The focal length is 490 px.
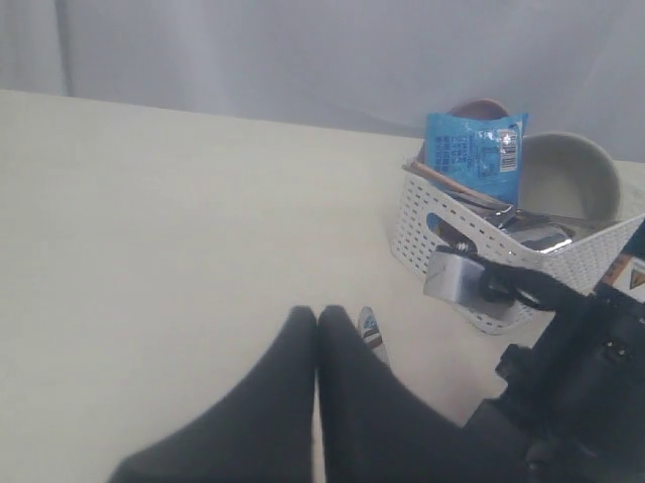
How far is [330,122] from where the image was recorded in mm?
751

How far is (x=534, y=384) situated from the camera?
0.235 meters

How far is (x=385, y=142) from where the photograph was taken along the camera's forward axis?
0.681 metres

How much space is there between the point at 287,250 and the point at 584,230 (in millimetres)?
246

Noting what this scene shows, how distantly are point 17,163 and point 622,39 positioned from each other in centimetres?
81.1

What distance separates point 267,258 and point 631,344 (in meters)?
0.291

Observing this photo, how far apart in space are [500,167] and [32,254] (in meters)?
0.382

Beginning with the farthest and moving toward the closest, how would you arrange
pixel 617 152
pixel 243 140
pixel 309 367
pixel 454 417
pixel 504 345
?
pixel 617 152 > pixel 243 140 > pixel 504 345 > pixel 454 417 > pixel 309 367

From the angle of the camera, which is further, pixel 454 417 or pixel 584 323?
pixel 454 417

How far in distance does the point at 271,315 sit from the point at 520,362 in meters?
0.194

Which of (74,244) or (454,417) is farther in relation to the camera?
(74,244)

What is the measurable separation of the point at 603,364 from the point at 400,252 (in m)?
0.258

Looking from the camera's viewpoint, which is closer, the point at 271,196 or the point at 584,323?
the point at 584,323

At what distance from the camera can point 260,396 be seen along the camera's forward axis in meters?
0.074

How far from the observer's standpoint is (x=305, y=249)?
459mm

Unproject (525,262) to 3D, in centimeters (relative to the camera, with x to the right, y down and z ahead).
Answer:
(14.2, 3.0, 34.6)

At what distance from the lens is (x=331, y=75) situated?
70.8cm

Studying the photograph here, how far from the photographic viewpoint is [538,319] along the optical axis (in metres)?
0.444

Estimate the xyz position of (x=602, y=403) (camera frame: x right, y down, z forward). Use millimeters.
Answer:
(118, 77, 211)

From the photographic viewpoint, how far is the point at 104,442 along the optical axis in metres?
0.288

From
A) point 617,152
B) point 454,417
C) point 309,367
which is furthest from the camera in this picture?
point 617,152

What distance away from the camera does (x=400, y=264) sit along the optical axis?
18.36 inches

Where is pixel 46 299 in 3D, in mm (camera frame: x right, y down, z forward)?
(-199, 58, 364)
